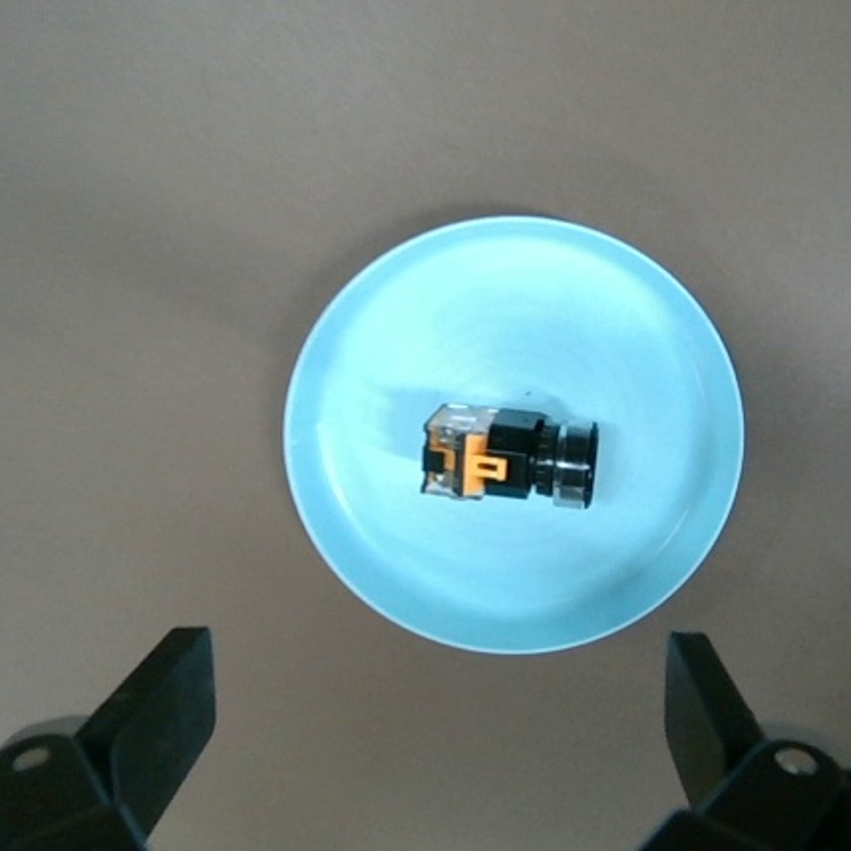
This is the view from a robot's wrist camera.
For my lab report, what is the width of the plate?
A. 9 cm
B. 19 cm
B

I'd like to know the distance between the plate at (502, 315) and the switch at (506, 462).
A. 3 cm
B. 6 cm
B

